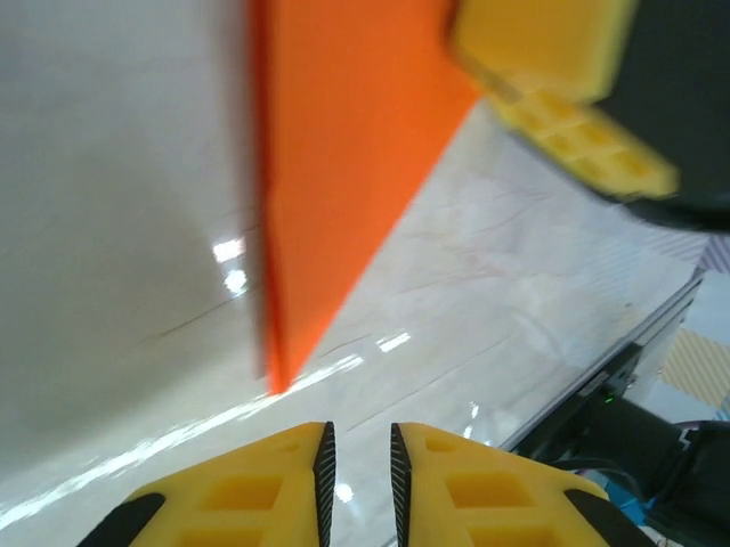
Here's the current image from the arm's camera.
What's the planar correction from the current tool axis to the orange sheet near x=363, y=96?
0.000 m to the right and 0.064 m up.
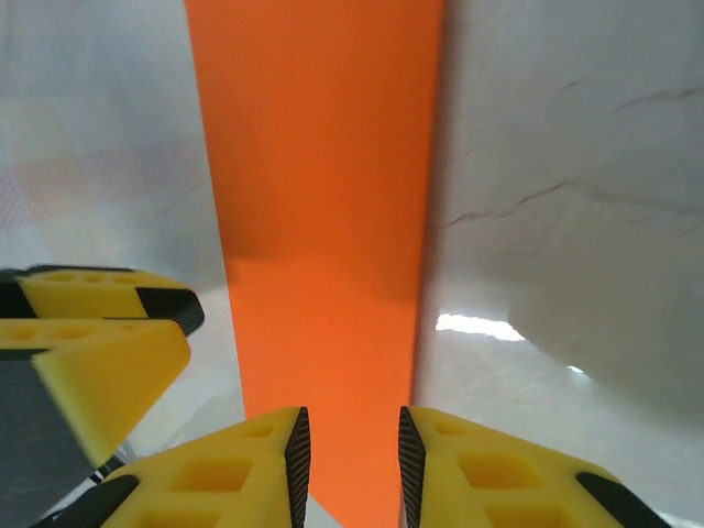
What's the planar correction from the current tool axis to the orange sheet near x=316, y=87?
0.010 m to the left and 0.064 m up.
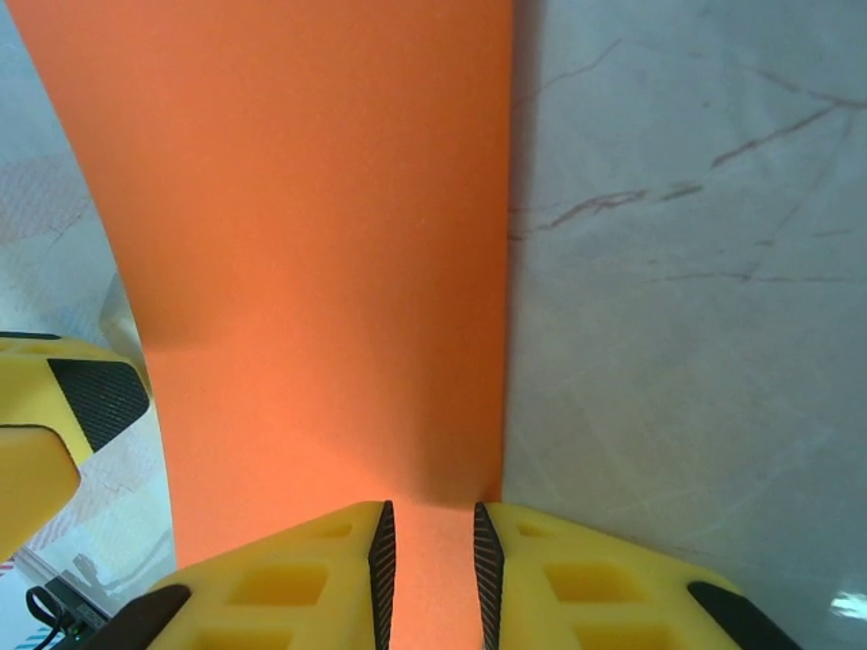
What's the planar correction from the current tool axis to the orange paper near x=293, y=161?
0.022 m to the left and 0.059 m up.
